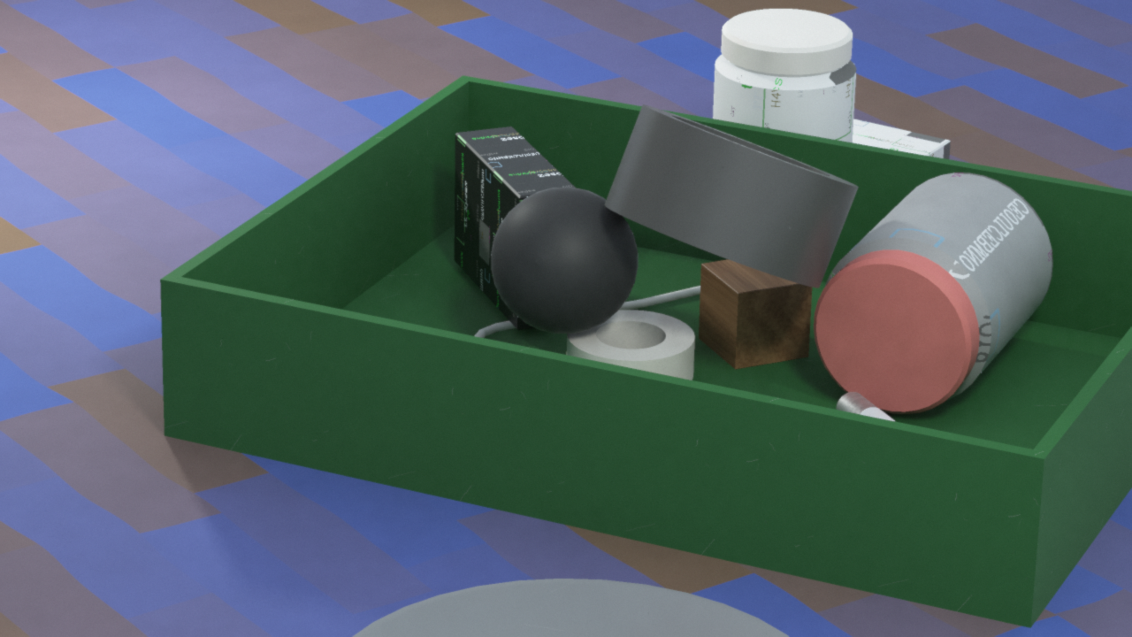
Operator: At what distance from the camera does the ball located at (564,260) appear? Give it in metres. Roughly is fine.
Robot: Approx. 1.6 metres
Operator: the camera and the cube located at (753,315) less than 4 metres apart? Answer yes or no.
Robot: Yes
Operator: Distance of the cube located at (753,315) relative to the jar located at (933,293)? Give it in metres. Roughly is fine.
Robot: Approx. 0.1 metres
